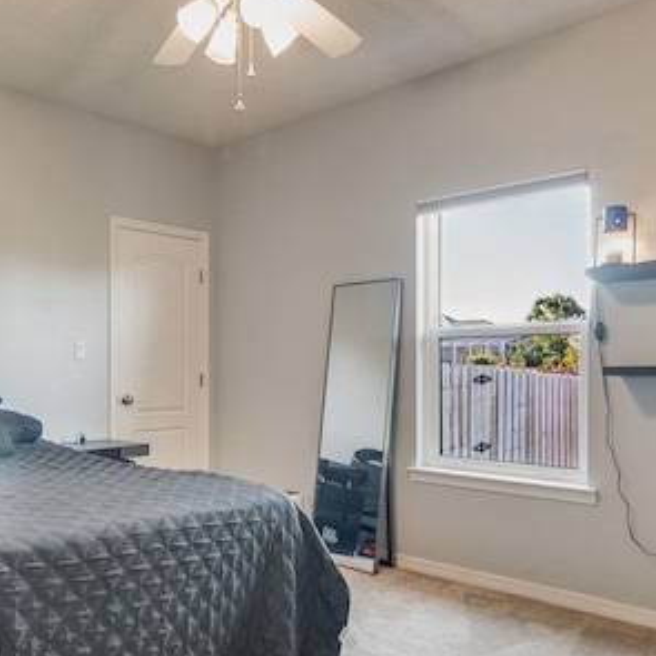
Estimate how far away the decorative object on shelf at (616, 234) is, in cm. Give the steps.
Opposite edges: (617, 204), (617, 263)
Physical span ≈ 25.2 cm
Span in pixels = 263 − 204 = 59 px
Focal length ≈ 710 px
Distance = focal length × physical span / span in pixels = 710 × 25.2 / 59 = 303.3 cm
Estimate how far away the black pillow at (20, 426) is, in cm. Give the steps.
Opposite edges: (3, 422), (41, 422)
Physical span ≈ 19.3 cm
Span in pixels = 41 − 3 = 38 px
Distance = focal length × physical span / span in pixels = 710 × 19.3 / 38 = 360.6 cm
